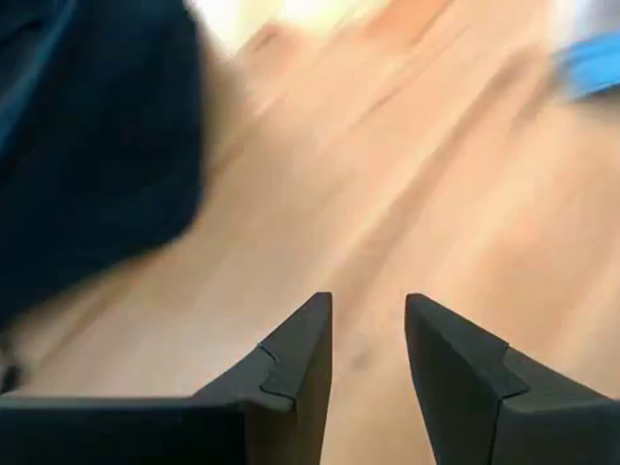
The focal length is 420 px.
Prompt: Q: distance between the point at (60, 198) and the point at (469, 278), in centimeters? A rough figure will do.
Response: Straight line: 19 cm.

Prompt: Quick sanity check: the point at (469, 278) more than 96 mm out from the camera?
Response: yes

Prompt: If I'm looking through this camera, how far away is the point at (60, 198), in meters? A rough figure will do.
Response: Its depth is about 0.20 m.

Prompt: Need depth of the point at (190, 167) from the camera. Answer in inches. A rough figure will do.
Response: Close to 9 in.

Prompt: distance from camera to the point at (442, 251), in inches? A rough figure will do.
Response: Around 7 in.

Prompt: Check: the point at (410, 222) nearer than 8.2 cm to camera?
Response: no

